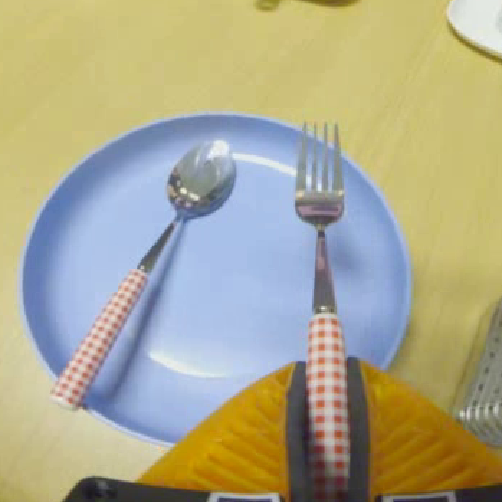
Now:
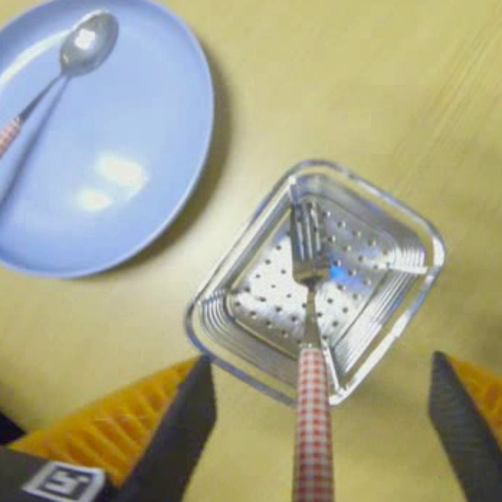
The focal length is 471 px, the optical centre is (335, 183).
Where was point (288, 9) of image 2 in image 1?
[402, 130]
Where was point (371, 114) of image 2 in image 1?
out of view
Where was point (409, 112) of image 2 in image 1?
out of view
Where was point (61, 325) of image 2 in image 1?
out of view
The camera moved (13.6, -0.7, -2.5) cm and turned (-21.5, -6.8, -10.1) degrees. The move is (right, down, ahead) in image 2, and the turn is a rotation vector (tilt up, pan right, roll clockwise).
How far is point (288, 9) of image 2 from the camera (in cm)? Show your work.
In image 1: (402, 130)
Lens distortion: too large to triangulate
Estimated depth ≈ 31.5 cm
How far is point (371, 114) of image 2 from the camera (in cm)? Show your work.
In image 1: out of view, so can't triangulate
Estimated depth ≈ 30.5 cm
